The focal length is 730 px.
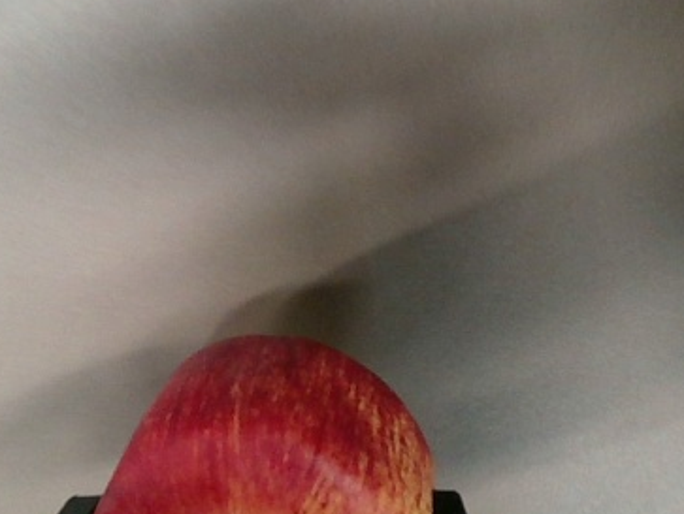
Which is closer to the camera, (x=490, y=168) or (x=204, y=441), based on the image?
(x=204, y=441)

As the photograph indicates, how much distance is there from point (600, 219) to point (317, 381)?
83 mm

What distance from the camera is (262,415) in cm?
13.5

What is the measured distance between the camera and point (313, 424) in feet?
0.446

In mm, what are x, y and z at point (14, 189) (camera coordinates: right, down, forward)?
(-76, -16, 166)

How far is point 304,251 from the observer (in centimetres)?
17.8

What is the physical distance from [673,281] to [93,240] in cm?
14.5

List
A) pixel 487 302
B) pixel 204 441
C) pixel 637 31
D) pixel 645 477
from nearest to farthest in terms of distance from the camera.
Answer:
pixel 204 441
pixel 637 31
pixel 487 302
pixel 645 477

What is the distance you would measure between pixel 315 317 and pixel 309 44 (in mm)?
68

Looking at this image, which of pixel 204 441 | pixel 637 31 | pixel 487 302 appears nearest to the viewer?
pixel 204 441

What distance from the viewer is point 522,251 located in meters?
0.182

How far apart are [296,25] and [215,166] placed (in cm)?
3.7

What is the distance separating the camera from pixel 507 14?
0.158 m

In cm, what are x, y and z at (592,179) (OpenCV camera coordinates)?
(5.9, -1.8, 17.6)

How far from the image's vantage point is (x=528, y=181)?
0.574 feet

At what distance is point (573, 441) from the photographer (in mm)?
209

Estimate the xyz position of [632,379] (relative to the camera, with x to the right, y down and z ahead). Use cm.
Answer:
(7.8, 3.3, 20.1)

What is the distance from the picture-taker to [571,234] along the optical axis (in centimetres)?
18.1

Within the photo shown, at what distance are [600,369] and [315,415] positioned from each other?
9.6 centimetres

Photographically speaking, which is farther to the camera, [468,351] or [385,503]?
[468,351]

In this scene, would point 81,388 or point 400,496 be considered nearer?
point 400,496

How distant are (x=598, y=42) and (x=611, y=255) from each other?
0.174 feet

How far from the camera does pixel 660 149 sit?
0.570ft
